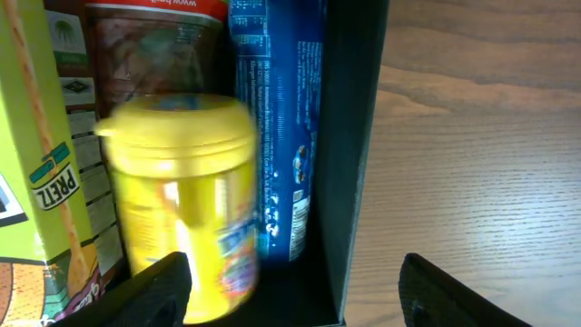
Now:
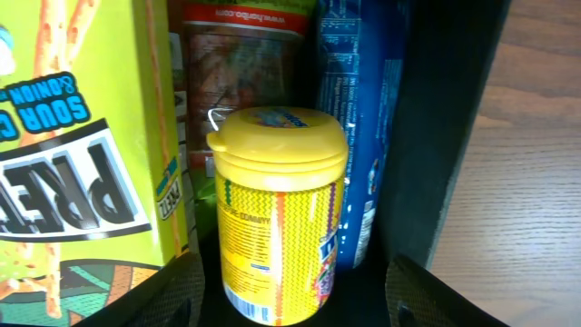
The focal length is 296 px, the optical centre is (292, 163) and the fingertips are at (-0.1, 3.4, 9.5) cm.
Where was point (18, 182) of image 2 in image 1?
out of view
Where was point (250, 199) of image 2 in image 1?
[145, 188]
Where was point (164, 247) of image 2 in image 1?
[48, 240]
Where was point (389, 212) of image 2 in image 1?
[324, 201]
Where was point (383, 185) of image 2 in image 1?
[315, 174]
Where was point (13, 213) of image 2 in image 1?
out of view
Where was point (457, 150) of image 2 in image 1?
[363, 130]
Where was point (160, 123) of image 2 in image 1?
[34, 104]
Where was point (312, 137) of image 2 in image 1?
[207, 120]
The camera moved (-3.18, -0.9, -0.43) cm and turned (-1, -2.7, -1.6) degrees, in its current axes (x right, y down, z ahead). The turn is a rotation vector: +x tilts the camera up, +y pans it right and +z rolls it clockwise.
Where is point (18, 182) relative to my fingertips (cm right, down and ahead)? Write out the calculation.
In image 1: out of view, so can't triangulate
Depth by eye ~ 9.5 cm
Right of the camera ~ -9.0 cm
Down from the camera ~ 0.6 cm
Offset = (right, down, depth) - fingertips = (-9.0, 0.6, 9.5) - (-0.1, 3.4, 9.5) = (-8.9, -2.8, 0.0) cm
Between the fingers? no
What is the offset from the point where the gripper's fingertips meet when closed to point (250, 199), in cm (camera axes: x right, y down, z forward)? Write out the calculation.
In image 1: (145, 188)
Lens distortion: small
Without the rotation = (145, 188) rotated by (1, 2.7, 1.6) degrees = (162, 178)
Parallax in x = 162 - 250 = -88 px
Pixels from centre = 162 - 292 = -130 px
Depth = (focal length * move right - pixels from centre * move ahead) / parallax = (296 * (-3.18) - (-130) * (-0.43)) / (-88) = (-941.28 - 55.9) / (-88) = -997.18 / (-88) = 11.3 cm
Right of the camera = (x - centre x) * depth / focal length = (250 - 292) * 11.3 / 296 = -1.6 cm
Down from the camera = (y - centre y) * depth / focal length = (199 - 163) * 11.3 / 296 = 1.4 cm
Offset = (right, down, depth) - fingertips = (-1.6, 1.4, 11.3) - (-0.1, 3.4, 9.5) = (-1.5, -2.0, 1.8) cm
Between the fingers? no
